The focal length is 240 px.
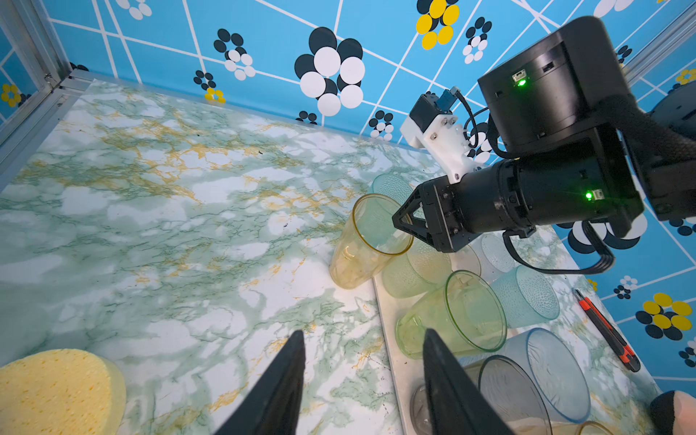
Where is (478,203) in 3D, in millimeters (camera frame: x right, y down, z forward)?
(100, 1, 213)

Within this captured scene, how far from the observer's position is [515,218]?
0.197m

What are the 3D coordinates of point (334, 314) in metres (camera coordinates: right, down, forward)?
(-0.042, 0.152, 0.352)

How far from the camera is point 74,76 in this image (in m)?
0.420

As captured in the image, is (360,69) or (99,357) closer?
(99,357)

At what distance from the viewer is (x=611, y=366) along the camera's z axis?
1.645 feet

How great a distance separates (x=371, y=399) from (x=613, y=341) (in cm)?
58.5

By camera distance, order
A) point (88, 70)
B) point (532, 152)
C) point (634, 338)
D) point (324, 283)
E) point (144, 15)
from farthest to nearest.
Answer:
point (634, 338) → point (88, 70) → point (144, 15) → point (324, 283) → point (532, 152)

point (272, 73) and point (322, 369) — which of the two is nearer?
point (322, 369)

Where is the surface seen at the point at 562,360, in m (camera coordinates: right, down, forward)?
(0.238, 0.179, 0.292)

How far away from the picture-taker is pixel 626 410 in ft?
1.481

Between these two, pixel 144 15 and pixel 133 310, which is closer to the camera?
pixel 133 310

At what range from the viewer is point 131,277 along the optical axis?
0.286m

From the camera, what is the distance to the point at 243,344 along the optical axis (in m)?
0.291

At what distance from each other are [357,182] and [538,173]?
0.374 metres

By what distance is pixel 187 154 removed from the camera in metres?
0.404

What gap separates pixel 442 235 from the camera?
0.223 metres

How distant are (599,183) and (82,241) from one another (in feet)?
1.643

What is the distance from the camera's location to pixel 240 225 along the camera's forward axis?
0.371m

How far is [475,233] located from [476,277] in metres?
0.083

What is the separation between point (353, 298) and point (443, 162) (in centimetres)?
23.8

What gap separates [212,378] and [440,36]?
25.79 inches

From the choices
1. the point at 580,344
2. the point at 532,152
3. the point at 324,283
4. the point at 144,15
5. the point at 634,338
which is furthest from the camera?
the point at 634,338
